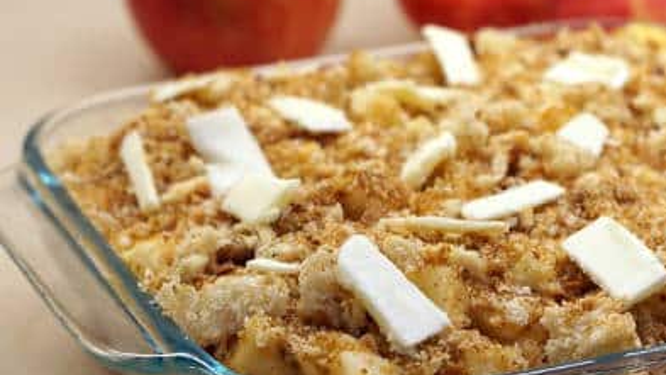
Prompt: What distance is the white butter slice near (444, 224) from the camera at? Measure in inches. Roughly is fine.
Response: About 25 inches from the camera.

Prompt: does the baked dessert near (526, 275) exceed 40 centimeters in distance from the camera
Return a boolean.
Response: True

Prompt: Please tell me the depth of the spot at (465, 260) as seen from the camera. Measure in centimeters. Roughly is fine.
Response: It's roughly 62 centimeters from the lens.

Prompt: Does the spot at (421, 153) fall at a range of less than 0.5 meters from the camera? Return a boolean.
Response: False

